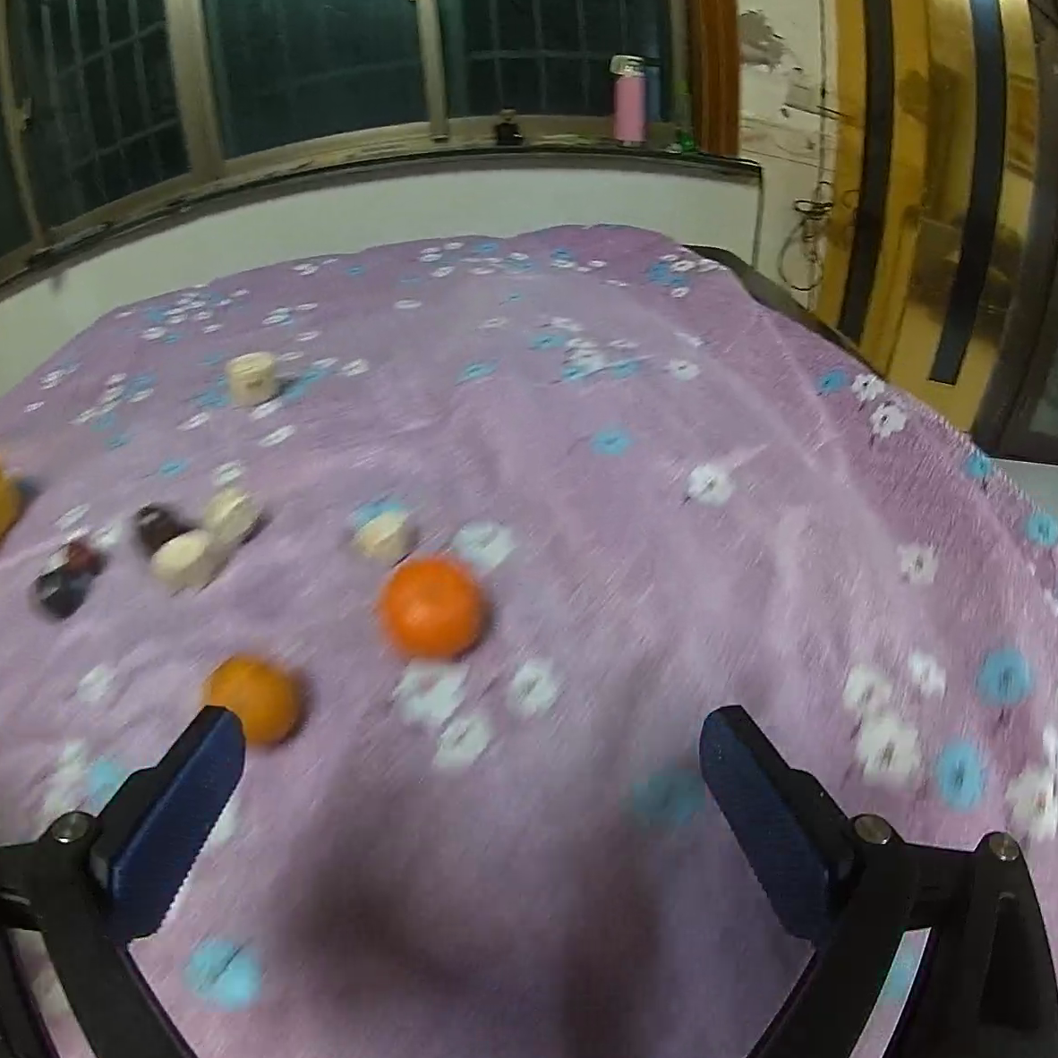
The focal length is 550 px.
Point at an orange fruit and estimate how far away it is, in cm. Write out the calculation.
Pixel: (433, 607)
Opposite edges: (378, 608), (484, 608)
Apparent size = 484 − 378 = 106 px
True size ≈ 3.4 cm
Distance from the camera = focal length × true size / apparent size = 550 × 3.4 / 106 = 17.6 cm
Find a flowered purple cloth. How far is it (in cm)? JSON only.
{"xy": [483, 901], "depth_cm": 12.4}
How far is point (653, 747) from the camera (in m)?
0.148
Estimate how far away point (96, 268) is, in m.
1.082
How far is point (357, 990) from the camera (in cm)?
10.6
